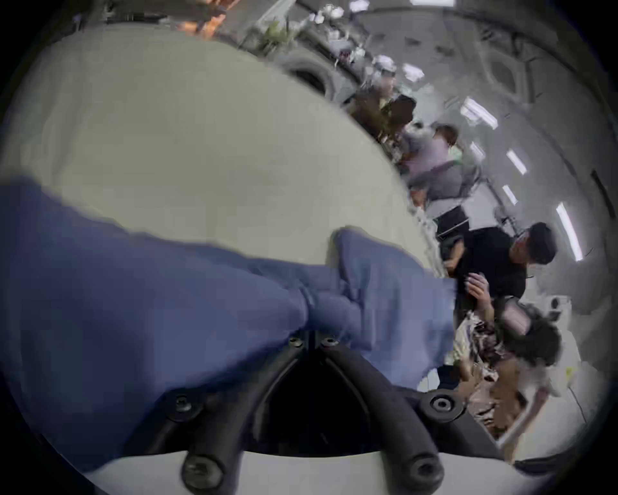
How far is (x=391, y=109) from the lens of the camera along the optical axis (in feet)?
3.515

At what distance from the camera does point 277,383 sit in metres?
0.065

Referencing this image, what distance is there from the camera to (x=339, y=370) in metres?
0.068

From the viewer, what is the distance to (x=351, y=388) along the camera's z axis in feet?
0.189

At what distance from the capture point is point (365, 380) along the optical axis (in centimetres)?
5.9
